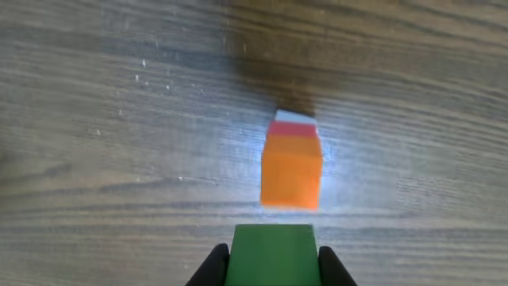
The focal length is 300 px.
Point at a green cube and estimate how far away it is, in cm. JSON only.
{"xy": [273, 281], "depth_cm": 7.8}
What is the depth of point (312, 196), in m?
0.144
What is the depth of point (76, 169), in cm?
22.1
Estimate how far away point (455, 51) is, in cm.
17.4
